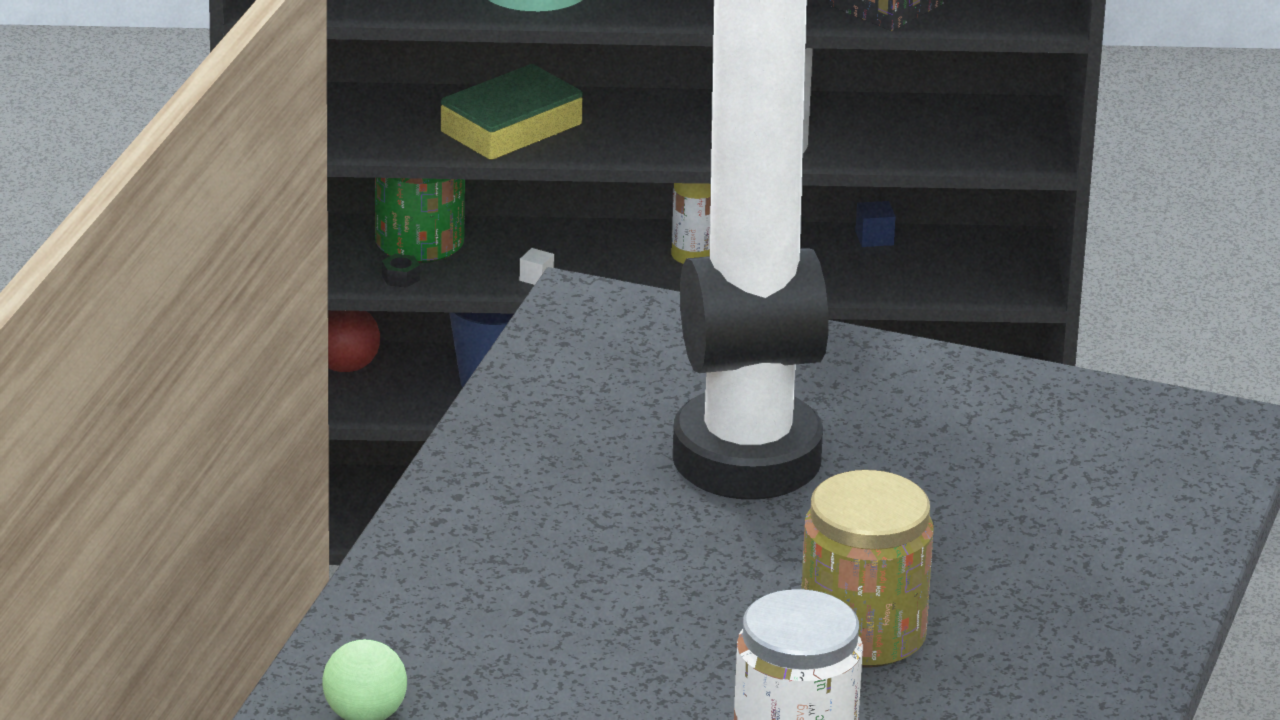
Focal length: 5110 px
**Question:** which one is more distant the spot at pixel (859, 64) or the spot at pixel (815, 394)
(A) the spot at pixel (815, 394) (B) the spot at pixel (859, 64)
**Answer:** (B)

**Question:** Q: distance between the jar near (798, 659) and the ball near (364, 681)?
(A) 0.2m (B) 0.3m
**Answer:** (B)

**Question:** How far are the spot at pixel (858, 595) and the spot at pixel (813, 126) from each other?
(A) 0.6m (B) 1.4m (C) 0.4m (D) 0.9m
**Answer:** (B)

